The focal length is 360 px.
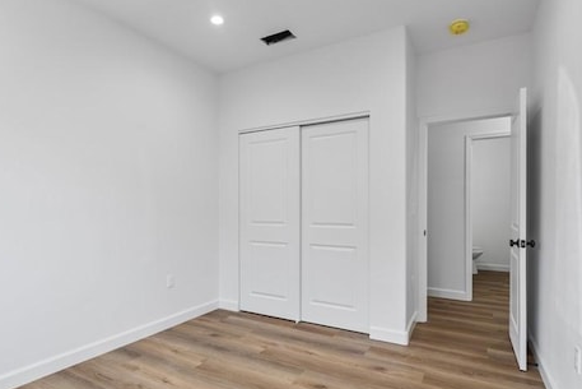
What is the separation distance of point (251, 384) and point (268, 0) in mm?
2712

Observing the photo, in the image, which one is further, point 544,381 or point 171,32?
point 171,32

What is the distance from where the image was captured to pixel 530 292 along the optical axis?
9.85 ft

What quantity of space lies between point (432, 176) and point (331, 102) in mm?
2050

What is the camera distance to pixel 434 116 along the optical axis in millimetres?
3595

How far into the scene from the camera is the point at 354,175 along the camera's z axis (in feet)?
11.0

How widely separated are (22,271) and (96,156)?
97cm

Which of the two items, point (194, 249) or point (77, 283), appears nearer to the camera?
point (77, 283)

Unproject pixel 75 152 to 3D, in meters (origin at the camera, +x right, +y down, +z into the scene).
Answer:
(-1.59, -0.31, 2.55)

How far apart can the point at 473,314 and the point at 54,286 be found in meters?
3.91

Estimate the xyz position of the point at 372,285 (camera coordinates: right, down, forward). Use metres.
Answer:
(0.71, 0.80, 3.15)

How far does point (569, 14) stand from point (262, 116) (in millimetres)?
2475

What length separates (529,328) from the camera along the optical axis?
120 inches

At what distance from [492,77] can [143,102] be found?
10.2 ft

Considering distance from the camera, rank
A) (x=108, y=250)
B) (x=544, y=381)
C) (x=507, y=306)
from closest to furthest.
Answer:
(x=544, y=381)
(x=108, y=250)
(x=507, y=306)

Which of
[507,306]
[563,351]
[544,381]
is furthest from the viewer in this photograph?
[507,306]

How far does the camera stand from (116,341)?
2756 millimetres

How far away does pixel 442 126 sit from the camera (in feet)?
15.6

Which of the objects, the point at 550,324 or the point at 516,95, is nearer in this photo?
the point at 550,324

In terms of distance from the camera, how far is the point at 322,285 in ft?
11.4

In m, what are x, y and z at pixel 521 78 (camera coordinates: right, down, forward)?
(1.99, -1.00, 3.31)

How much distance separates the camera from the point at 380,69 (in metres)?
3.20

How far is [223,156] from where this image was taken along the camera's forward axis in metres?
4.00
